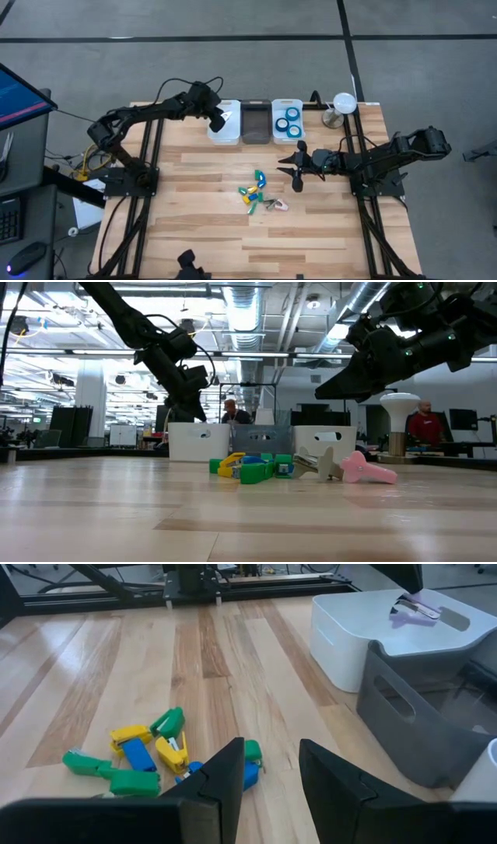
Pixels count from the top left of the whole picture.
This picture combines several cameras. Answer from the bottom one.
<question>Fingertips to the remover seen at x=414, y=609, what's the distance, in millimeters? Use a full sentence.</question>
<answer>From the fingertips, the distance to the remover seen at x=414, y=609 comes to 330 mm.</answer>
